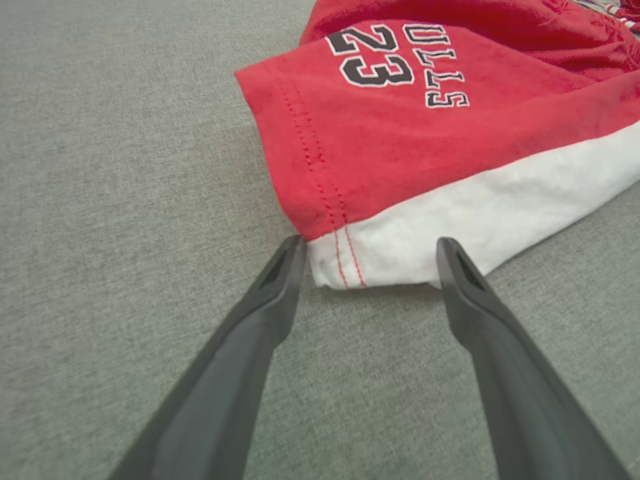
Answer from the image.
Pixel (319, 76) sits 12 centimeters from the camera.
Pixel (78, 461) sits 9 centimeters from the camera.
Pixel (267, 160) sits 11 centimeters from the camera.
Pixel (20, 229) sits 13 centimeters from the camera.
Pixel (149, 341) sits 11 centimeters from the camera.
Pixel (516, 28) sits 16 centimeters from the camera.
